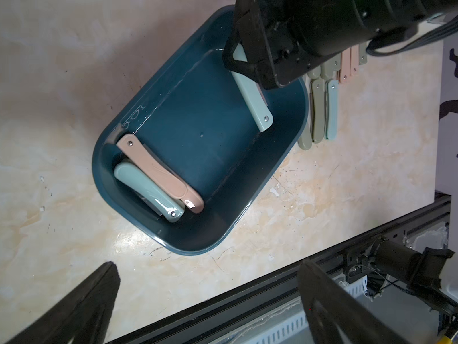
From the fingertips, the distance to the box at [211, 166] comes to 18 centimetres.
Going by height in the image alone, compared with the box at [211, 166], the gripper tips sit lower.
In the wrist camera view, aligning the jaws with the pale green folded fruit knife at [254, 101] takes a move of 6 centimetres to the right and 5 centimetres up.
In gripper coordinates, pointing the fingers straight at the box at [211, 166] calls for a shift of 1 centimetre to the right and 3 centimetres down.
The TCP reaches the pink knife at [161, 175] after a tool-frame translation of 5 centimetres to the left, 2 centimetres down and 13 centimetres forward.
